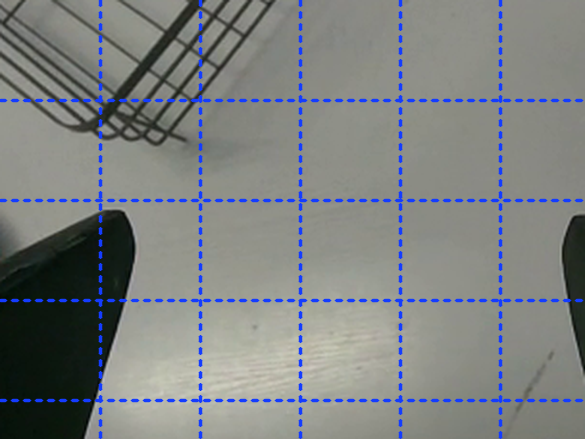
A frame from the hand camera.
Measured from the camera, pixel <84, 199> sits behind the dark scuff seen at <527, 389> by 135 mm.
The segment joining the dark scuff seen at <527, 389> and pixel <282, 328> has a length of 161 mm.
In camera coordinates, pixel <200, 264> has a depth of 539 mm.
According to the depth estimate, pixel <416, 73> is 512 mm from the camera.
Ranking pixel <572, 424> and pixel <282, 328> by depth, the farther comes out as pixel <282, 328>.
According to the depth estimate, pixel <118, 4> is 610 mm from the camera.
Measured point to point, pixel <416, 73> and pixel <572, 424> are 244 mm apart.
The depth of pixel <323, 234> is 512 mm.
